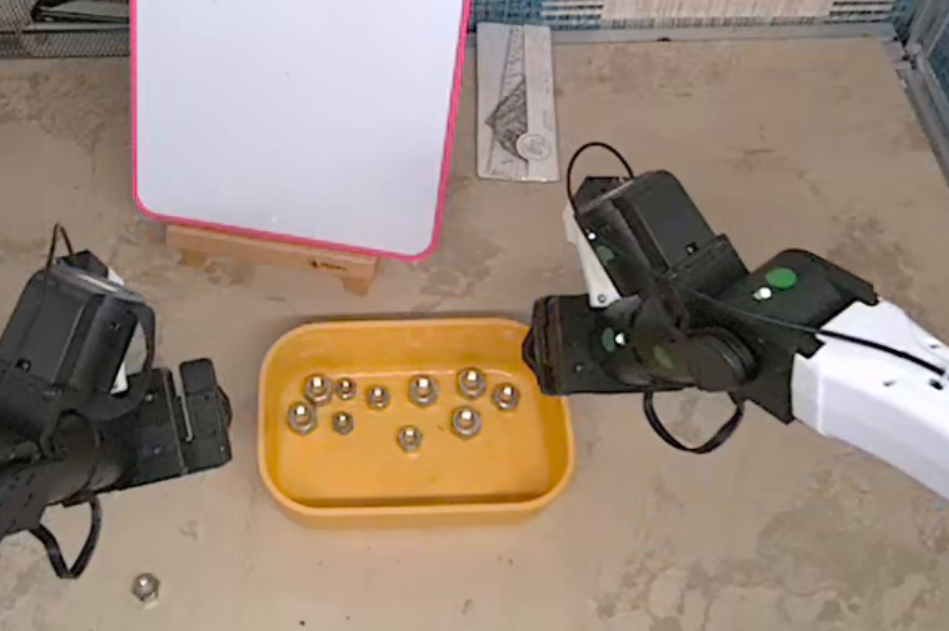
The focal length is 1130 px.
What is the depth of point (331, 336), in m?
1.00
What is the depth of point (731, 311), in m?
0.59
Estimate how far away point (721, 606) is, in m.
0.86
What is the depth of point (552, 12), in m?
1.25
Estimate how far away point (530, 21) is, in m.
1.25
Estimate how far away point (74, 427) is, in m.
0.61
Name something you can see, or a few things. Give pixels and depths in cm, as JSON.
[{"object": "white printed packet", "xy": [516, 57], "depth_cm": 120.4}]
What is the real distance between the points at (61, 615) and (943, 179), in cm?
91.3
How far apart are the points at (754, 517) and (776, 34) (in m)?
0.58
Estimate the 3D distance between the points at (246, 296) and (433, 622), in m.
0.33
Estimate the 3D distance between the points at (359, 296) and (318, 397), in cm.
10.9
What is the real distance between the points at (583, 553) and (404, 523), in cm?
14.2
